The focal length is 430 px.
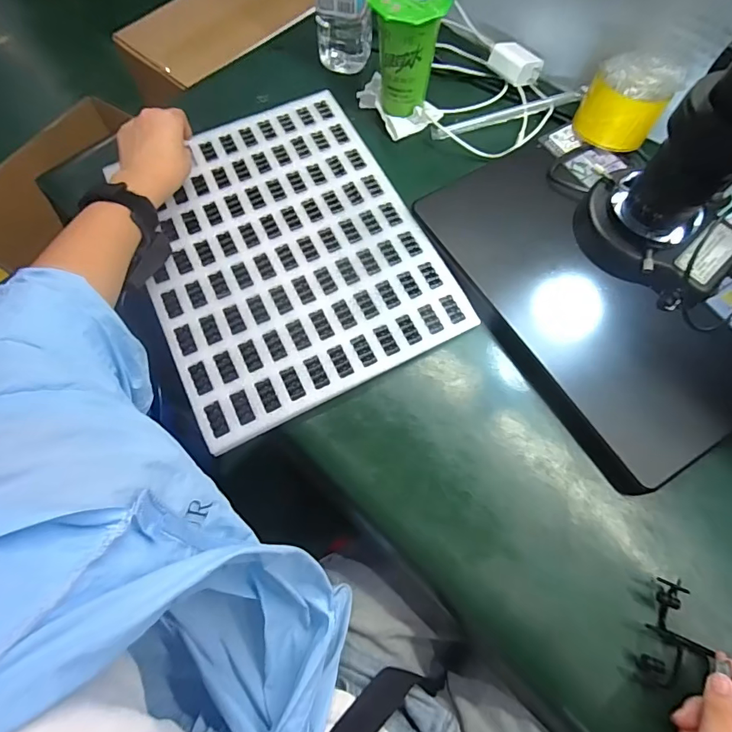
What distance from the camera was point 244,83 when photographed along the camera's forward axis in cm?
63.2

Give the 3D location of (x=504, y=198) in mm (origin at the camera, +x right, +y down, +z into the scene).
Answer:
(159, -192, 497)

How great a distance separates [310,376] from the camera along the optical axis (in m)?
0.429

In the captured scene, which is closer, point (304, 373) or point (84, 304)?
point (84, 304)

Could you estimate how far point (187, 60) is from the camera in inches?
32.89

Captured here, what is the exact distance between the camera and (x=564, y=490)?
1.304 ft

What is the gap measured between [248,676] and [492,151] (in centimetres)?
62.2

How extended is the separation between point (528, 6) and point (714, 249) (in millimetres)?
454

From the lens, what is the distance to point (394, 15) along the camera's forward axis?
45.8cm

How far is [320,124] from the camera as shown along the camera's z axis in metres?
0.553

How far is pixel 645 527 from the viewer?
1.264 feet

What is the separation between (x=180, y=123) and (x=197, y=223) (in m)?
0.101

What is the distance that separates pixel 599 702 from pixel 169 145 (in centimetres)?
64.8

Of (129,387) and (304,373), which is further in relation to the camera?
(304,373)

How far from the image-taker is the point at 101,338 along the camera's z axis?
31.2 cm

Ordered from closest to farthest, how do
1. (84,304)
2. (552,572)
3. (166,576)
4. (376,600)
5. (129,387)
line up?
(166,576) → (84,304) → (129,387) → (552,572) → (376,600)

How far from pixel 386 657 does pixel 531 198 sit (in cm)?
51.4

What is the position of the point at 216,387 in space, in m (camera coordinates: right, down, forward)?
(-0.146, 0.021, 0.425)

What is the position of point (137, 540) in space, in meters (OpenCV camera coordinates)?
(-0.112, 0.086, 0.214)

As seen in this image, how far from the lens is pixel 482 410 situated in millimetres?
421

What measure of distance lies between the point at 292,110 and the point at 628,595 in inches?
25.37

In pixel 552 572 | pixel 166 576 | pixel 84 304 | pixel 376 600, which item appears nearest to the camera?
pixel 166 576
